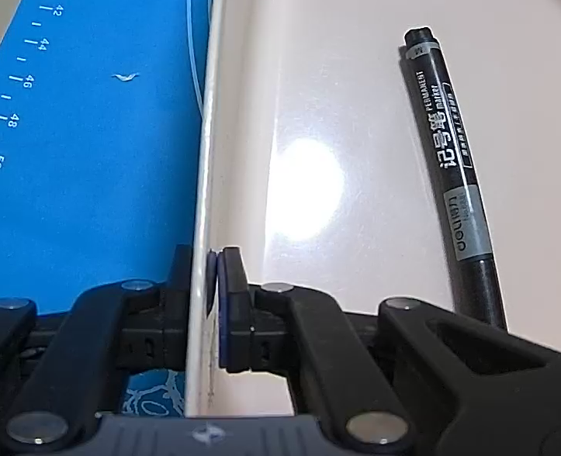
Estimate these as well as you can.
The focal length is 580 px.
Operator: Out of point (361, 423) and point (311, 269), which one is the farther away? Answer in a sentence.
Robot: From the camera's viewpoint, the farther of point (361, 423) and point (311, 269) is point (311, 269).
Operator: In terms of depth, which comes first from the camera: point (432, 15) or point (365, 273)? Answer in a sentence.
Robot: Weighing point (432, 15) against point (365, 273) for camera distance, the nearer is point (365, 273).
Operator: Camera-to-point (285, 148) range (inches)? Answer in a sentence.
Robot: The picture puts point (285, 148) at a depth of 9.4 inches.
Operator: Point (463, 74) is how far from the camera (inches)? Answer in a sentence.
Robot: In this image, the depth of point (463, 74) is roughly 10.2 inches.
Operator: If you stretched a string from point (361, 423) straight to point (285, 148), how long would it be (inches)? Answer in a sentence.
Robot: Point (361, 423) and point (285, 148) sit about 7.2 inches from each other.
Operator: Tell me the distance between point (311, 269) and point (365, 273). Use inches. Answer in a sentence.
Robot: Point (365, 273) lies at a distance from point (311, 269) of about 0.9 inches.
